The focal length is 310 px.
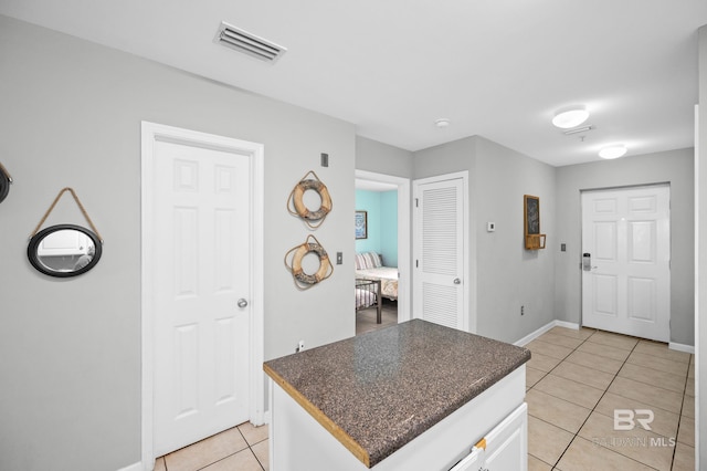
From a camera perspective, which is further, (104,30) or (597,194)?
(597,194)

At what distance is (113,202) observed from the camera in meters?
1.75

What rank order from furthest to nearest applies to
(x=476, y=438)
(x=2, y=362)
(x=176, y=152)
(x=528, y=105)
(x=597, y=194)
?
1. (x=597, y=194)
2. (x=528, y=105)
3. (x=176, y=152)
4. (x=2, y=362)
5. (x=476, y=438)

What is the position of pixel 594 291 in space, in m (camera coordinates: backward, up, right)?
(-4.52, -0.82, 3.55)

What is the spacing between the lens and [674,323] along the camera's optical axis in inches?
150

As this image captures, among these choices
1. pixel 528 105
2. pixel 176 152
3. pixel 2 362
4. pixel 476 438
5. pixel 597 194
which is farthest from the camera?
pixel 597 194

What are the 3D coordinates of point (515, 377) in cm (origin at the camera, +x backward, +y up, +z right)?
(-139, -64, 74)

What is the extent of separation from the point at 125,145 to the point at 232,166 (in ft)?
2.09

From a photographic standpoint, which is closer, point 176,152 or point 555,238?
point 176,152

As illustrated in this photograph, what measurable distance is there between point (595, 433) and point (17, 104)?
410cm

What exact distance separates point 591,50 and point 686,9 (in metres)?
0.38

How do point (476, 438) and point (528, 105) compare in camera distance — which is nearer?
point (476, 438)

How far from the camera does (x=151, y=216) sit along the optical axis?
1867 mm

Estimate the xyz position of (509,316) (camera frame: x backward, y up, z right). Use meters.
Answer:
(-3.75, -0.99, 1.91)

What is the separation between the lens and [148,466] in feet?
6.05

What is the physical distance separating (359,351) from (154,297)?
4.43 ft

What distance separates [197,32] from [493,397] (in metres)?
2.26

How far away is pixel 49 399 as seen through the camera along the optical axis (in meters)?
1.58

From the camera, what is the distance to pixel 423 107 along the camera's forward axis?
258cm

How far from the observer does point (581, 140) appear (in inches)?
136

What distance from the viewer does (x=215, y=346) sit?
219cm

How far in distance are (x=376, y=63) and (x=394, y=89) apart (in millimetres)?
367

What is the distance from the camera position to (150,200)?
186 cm
